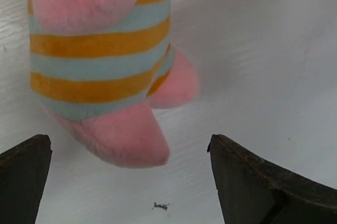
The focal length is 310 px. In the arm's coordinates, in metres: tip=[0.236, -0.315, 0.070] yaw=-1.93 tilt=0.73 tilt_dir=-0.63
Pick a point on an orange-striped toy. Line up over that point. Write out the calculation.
Orange-striped toy: pixel (96, 55)
Where the gripper would land: (129, 140)
Error right in the image ≈ -0.016 m
Error up in the image ≈ 0.041 m
Image right, in the arm's axes = (cos(yaw), sin(yaw)) = (cos(-1.93), sin(-1.93)) = (-0.352, -0.936)
Image up, in the arm's axes = (-sin(yaw), cos(yaw)) = (0.936, -0.352)
Move = error right · image right + error up · image up = -0.016 · (-0.352, -0.936) + 0.041 · (0.936, -0.352) = (0.044, 0.001) m
Goal = tip + move = (0.236, -0.315) + (0.044, 0.001) = (0.280, -0.314) m
Distance to move = √(0.044² + 0.001²) = 0.044 m
Lined up before moving (within 0.02 m)? 0.044 ≥ 0.02, so no
